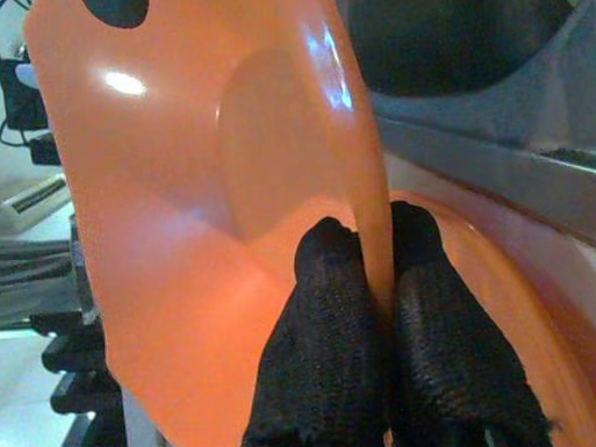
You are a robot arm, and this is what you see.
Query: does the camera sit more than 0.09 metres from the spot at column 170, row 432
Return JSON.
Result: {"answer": true}
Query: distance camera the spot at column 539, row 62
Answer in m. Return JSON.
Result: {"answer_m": 0.138}
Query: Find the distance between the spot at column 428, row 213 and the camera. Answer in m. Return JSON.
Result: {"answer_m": 0.085}
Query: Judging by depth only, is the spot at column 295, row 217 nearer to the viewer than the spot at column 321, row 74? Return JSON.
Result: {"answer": false}
